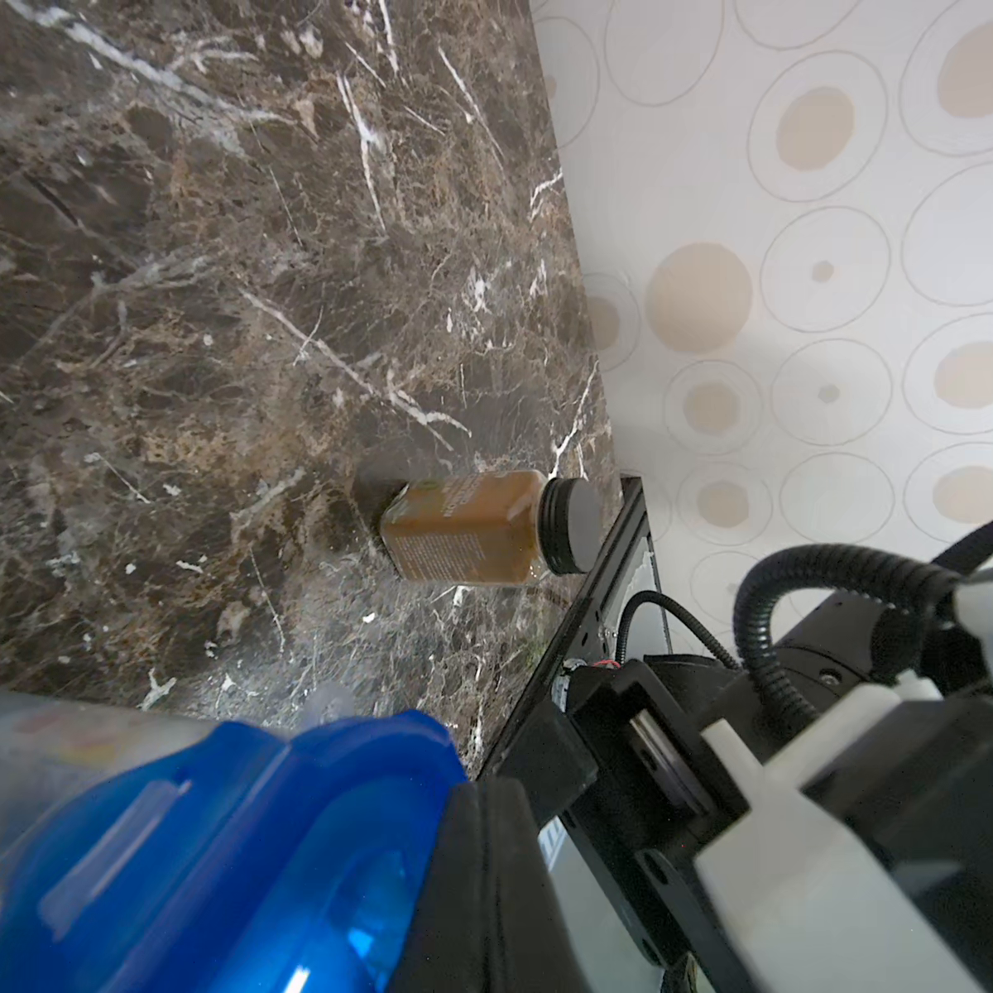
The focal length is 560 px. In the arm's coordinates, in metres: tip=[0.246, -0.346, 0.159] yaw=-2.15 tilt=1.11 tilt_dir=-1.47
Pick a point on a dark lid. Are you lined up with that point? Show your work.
Dark lid: at (568, 508)
Spot straight below the gripper: (481, 810)
Gap right in the image ≈ 0.140 m
Gap up in the image ≈ 0.064 m
Image right, in the arm's axes = (cos(yaw), sin(yaw)) = (cos(-2.15), sin(-2.15)) = (-0.547, -0.837)
Image up, in the arm's axes = (-sin(yaw), cos(yaw)) = (0.837, -0.547)
Move = gap right × image right + gap up × image up = 0.140 × (-0.547, -0.837) + 0.064 × (0.837, -0.547) = (-0.023, -0.152) m
Goal = tip + move = (0.246, -0.346) + (-0.023, -0.152) = (0.223, -0.498) m
Length of the move = √((-0.023)² + (-0.152)²) = 0.154 m
Lined up (within 0.02 m)? 0.154 ≥ 0.02, so no
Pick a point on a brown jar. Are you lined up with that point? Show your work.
Brown jar: at (485, 529)
Spot straight below the gripper: (481, 810)
Gap right in the image ≈ 0.134 m
Gap up in the image ≈ 0.057 m
Image right, in the arm's axes = (cos(yaw), sin(yaw)) = (cos(-2.15), sin(-2.15)) = (-0.547, -0.837)
Image up, in the arm's axes = (-sin(yaw), cos(yaw)) = (0.837, -0.547)
Move = gap right × image right + gap up × image up = 0.134 × (-0.547, -0.837) + 0.057 × (0.837, -0.547) = (-0.026, -0.143) m
Goal = tip + move = (0.246, -0.346) + (-0.026, -0.143) = (0.220, -0.489) m
Length of the move = √((-0.026)² + (-0.143)²) = 0.145 m
Lined up (within 0.02 m)? 0.145 ≥ 0.02, so no
